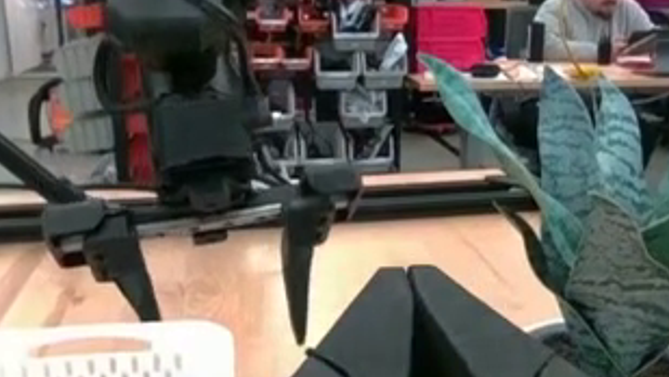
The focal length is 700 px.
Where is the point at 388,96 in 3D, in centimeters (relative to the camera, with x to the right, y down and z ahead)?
(17.4, -29.6, 222.5)

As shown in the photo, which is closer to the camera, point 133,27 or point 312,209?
point 133,27

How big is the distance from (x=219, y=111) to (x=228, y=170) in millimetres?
37

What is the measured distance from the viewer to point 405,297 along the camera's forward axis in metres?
0.090

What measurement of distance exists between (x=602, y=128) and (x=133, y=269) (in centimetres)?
26.1

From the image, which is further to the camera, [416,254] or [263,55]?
[263,55]

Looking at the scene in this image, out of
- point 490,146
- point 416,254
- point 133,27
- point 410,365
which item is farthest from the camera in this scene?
point 416,254

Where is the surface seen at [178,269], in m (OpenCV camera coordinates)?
(-0.138, 0.072, 0.620)

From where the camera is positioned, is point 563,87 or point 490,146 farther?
point 563,87

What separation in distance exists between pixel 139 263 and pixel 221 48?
0.132 metres

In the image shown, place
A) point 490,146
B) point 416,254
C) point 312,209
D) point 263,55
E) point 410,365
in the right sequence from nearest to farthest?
point 410,365, point 490,146, point 312,209, point 416,254, point 263,55

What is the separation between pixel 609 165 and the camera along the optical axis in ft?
1.103

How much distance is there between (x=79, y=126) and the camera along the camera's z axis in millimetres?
2652

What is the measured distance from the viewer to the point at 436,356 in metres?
0.082

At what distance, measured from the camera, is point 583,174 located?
14.63 inches

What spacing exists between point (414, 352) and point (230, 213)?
13.86 inches

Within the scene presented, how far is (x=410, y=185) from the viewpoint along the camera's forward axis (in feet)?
2.624

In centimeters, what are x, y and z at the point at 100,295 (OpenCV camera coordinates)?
(-19.1, 8.7, 57.1)

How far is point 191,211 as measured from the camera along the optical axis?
1.369 ft

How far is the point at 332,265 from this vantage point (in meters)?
0.630

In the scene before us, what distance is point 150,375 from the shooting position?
0.357 meters

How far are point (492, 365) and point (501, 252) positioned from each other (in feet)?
1.988

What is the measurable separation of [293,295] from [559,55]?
2.438 metres
